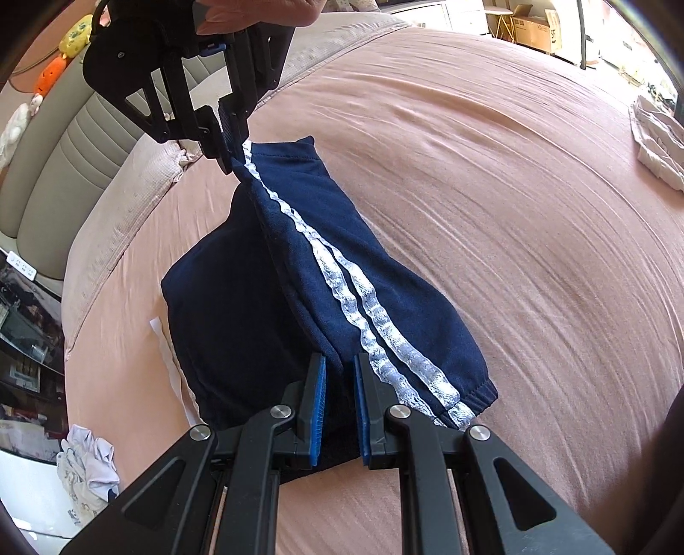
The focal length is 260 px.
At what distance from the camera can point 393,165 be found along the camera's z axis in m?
0.233

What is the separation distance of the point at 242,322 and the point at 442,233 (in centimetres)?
18.0

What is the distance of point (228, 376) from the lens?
0.203 metres

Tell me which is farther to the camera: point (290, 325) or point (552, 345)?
point (290, 325)

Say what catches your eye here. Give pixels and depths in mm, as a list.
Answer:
- pink bed sheet (513, 213): 171 mm
- navy track pants (265, 308): 210 mm

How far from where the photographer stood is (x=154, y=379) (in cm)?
25.7

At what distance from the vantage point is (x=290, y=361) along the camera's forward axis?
0.609 feet

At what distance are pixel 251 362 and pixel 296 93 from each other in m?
0.496

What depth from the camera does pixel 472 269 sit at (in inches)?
6.77

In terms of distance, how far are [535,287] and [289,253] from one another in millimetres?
168

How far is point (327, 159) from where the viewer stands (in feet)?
0.905

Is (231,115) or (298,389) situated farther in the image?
(231,115)

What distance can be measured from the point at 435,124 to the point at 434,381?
0.868ft

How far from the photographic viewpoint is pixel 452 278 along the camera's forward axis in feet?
0.574

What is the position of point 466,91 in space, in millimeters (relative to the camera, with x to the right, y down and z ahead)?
(167, -262, 238)

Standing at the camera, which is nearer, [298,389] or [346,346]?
[298,389]

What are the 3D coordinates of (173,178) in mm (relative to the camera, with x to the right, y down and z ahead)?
(-348, -241, 438)

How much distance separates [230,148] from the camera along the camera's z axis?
157 millimetres
